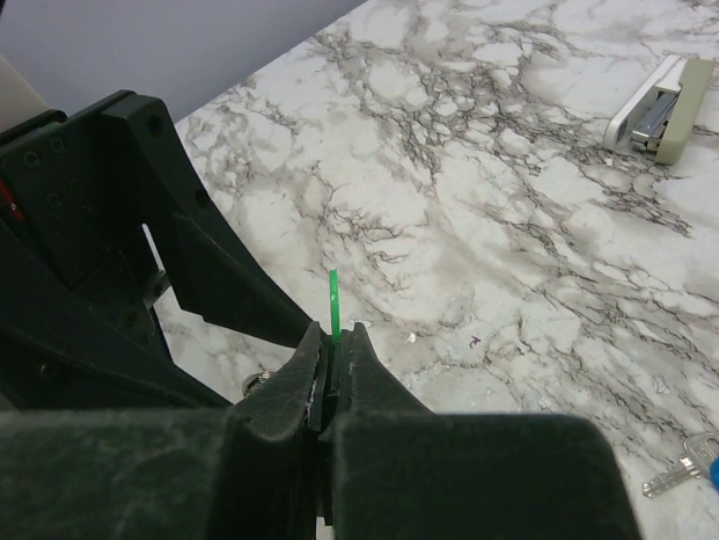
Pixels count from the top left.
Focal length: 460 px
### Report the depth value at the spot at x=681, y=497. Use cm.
about 23.9 cm

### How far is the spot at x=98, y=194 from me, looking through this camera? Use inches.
about 6.5 in

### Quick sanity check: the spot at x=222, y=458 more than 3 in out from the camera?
nope

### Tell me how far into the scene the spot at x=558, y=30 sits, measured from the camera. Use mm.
about 494 mm

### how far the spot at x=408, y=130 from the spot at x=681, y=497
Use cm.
about 37.7 cm

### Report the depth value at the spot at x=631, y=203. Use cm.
about 34.7 cm

